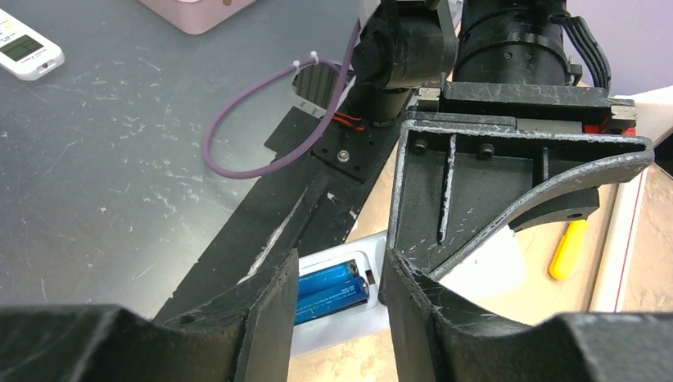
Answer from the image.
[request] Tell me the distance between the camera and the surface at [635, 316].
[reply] Approximately 0.033 meters.
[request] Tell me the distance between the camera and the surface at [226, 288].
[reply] Approximately 0.315 meters.
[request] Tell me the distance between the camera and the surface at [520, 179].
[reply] Approximately 0.154 meters.
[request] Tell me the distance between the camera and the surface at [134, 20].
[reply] Approximately 0.440 meters.
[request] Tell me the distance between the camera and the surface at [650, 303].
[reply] Approximately 0.384 meters.
